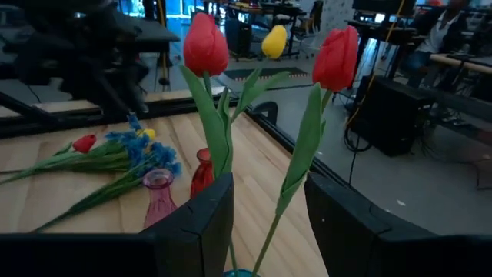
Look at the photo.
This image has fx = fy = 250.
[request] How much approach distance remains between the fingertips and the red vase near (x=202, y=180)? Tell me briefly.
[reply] Roughly 26.2 cm.
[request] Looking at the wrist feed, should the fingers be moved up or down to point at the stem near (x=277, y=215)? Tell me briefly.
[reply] Down, in the camera frame.
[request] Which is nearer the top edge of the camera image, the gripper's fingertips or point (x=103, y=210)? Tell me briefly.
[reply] The gripper's fingertips are closer to the top edge than point (x=103, y=210).
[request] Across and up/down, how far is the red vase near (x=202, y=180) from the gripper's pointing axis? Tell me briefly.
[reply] The gripper should go 8.6 cm left and 14.9 cm down.
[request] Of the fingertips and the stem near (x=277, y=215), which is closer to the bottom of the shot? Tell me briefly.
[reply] The stem near (x=277, y=215) is nearer the bottom of the shot than the fingertips.
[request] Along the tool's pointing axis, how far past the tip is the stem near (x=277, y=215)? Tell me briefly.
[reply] Roughly 8.3 cm.
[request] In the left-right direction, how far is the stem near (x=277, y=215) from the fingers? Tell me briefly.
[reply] 1.5 cm right, more or less.
